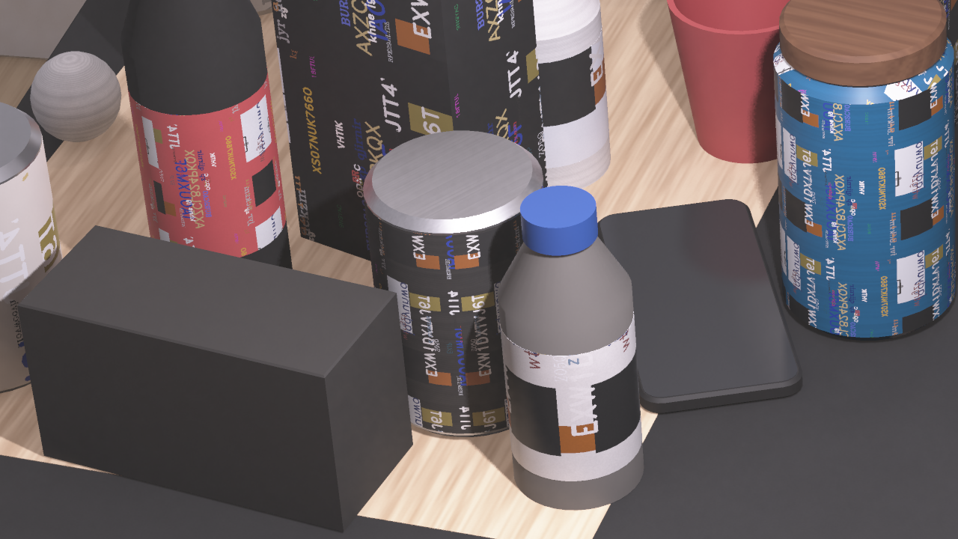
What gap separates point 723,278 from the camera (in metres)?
1.666

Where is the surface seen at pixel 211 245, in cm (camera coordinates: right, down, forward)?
(-11.5, -1.0, 164.6)

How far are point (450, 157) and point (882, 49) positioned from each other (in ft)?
0.597

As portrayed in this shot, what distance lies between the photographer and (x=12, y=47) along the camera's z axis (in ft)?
10.221

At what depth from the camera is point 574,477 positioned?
5.066 feet

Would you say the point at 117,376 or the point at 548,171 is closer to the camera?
the point at 117,376

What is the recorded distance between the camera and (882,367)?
1.618 meters

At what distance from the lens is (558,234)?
1491mm

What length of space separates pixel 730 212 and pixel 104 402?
1.011 ft

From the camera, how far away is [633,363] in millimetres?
1534

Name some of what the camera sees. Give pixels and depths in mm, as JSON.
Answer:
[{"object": "cup", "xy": [730, 73], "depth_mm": 1719}, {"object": "bottle", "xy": [569, 358], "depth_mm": 1510}]

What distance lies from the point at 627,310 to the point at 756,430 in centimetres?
10.4

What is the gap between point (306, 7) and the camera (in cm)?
165.0

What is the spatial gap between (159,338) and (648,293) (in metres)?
0.237

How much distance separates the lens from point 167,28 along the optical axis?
1592 mm

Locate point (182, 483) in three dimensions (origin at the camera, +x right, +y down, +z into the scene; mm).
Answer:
(-122, 88, 1581)

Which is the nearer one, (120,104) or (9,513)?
(9,513)

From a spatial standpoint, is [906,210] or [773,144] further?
[773,144]
